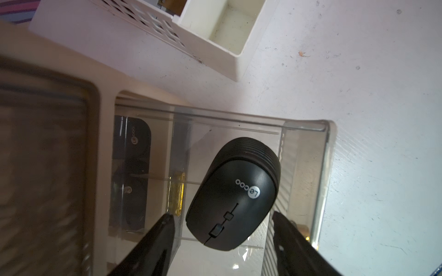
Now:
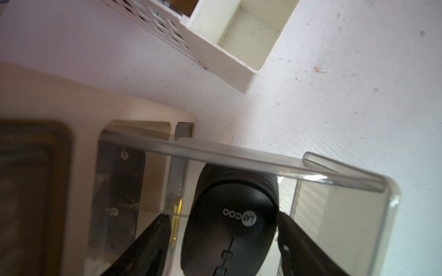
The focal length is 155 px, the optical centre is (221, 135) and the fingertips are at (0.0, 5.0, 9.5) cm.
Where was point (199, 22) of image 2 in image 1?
[189, 20]
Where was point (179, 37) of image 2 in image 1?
[174, 35]
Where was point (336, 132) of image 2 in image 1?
[323, 110]
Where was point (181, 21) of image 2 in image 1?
[173, 20]
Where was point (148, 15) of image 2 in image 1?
[148, 19]
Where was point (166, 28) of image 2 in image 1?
[163, 28]
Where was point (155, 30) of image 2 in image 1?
[155, 32]
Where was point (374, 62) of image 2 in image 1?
[355, 42]
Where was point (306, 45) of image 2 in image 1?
[289, 33]
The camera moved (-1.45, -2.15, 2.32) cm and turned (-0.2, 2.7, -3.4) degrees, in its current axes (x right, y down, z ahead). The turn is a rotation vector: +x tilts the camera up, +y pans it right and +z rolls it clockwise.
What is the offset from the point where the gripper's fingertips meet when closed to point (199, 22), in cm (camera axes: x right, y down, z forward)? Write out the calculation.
Match in image 1: (189, 20)
Lens distortion: small
Corrected for the turn = (189, 20) rotated by (0.2, -2.7, 3.4) degrees = (188, 16)
Disparity in x = 188 - 199 = -11 px
Pixels from centre = 188 - 221 = -33 px
Depth = (focal length * move right - pixels from centre * move ahead) / disparity = (155 * (-1.45) - (-33) * 2.32) / (-11) = (-224.75 - (-76.56)) / (-11) = -148.19 / (-11) = 13.5 cm
Right of the camera: about -1.9 cm
Down from the camera: about -9.3 cm
Offset = (right, down, depth) - fingertips = (-1.9, -9.3, 13.5) - (0.0, 5.0, 9.5) = (-1.9, -14.3, 4.0) cm
Between the fingers? no
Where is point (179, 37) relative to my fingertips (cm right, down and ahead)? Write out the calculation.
Match in image 1: (174, 35)
Lens distortion: small
Corrected for the turn = (174, 35) rotated by (0.2, -2.7, 3.4) degrees = (172, 30)
Disparity in x = 172 - 179 = -7 px, too small to triangulate
Estimated depth: about 16.0 cm
Right of the camera: about -4.4 cm
Down from the camera: about -9.6 cm
Offset = (right, down, depth) - fingertips = (-4.4, -9.6, 16.0) - (0.0, 5.0, 9.5) = (-4.4, -14.6, 6.5) cm
Between the fingers? no
